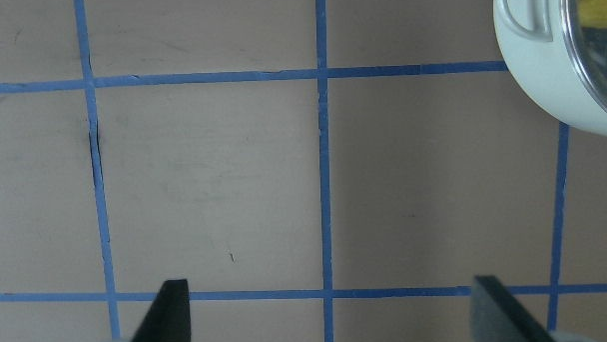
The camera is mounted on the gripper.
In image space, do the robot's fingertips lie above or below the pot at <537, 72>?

below

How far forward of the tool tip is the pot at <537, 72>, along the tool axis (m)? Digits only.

0.222

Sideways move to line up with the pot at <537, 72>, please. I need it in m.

0.188 right

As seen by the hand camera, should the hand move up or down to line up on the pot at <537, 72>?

up

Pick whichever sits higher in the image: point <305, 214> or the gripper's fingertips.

point <305, 214>

